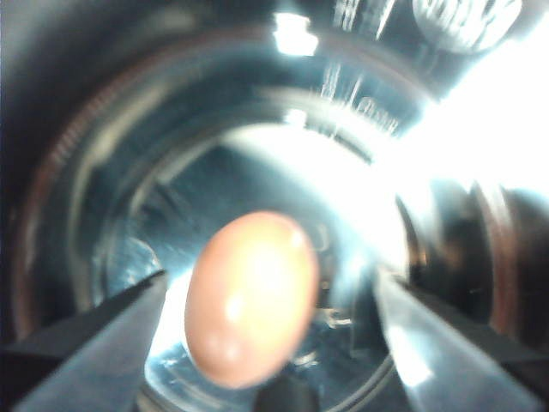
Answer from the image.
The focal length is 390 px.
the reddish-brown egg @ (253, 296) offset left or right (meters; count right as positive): -0.008
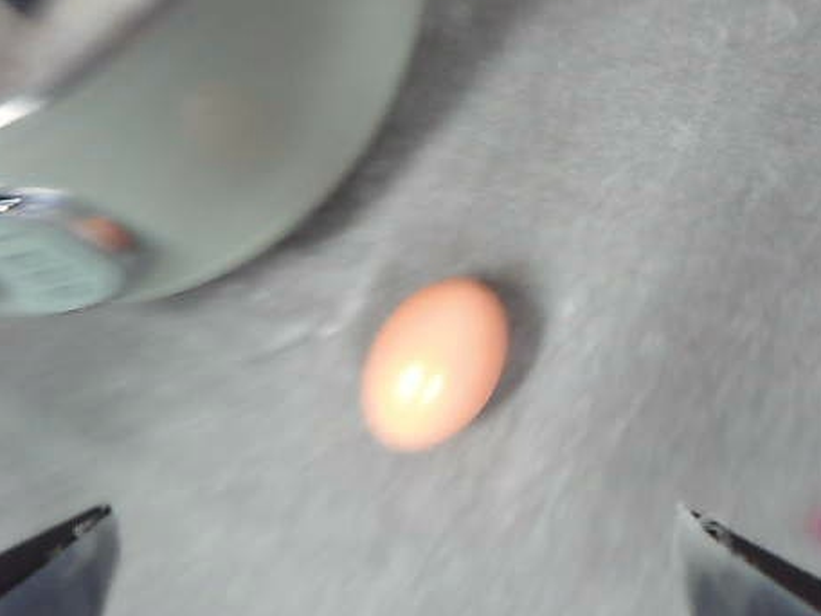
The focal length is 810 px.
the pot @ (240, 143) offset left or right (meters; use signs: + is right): -0.051
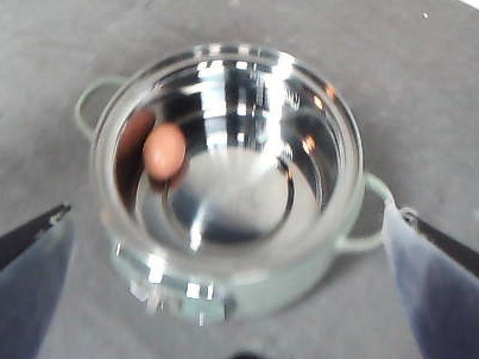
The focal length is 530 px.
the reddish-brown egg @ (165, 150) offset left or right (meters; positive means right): -0.071
